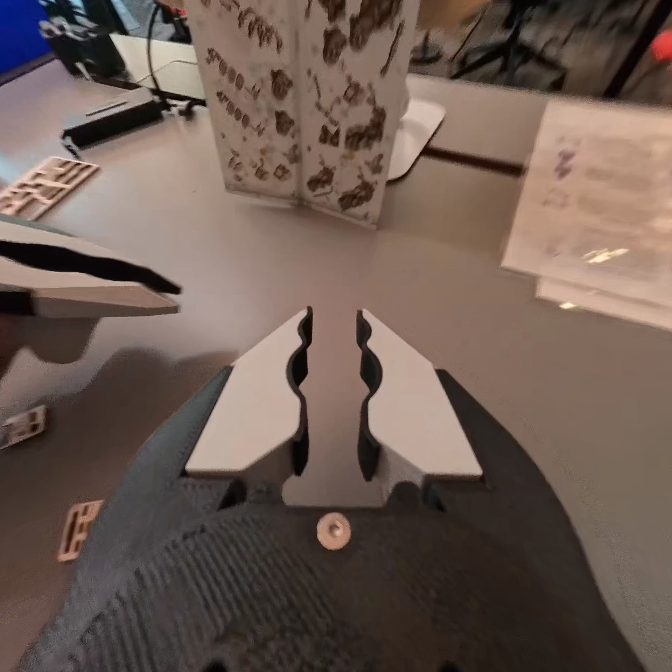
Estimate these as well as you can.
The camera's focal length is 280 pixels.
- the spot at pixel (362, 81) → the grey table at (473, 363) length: 8.5 inches
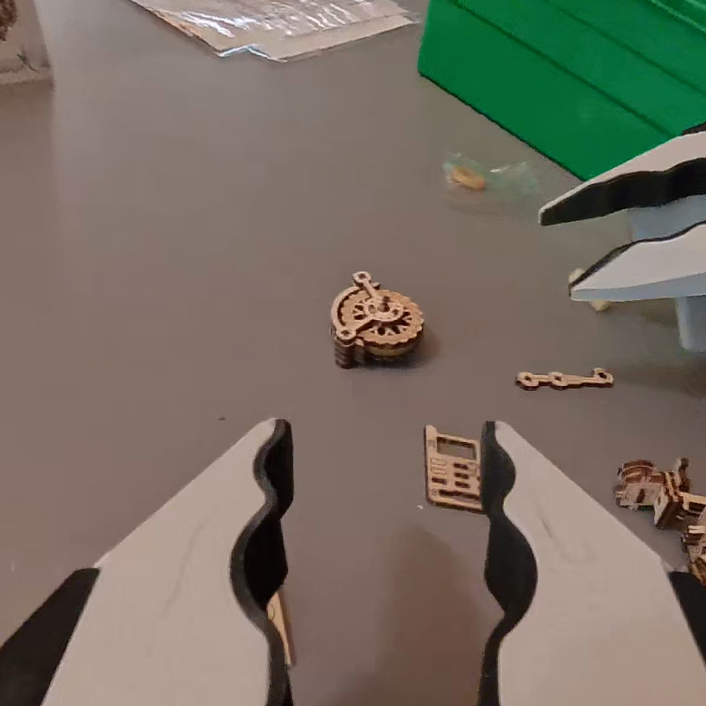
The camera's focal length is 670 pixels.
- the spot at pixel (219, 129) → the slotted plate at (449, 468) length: 9.6 inches
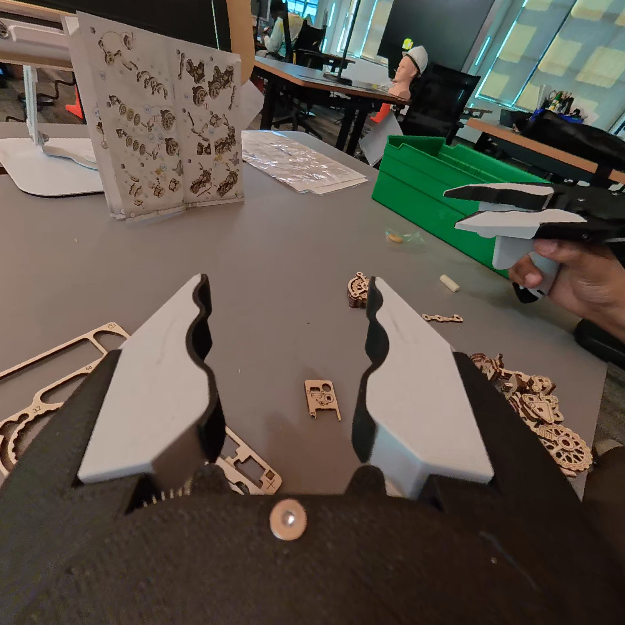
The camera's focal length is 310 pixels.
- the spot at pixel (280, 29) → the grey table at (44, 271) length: 166.3 inches
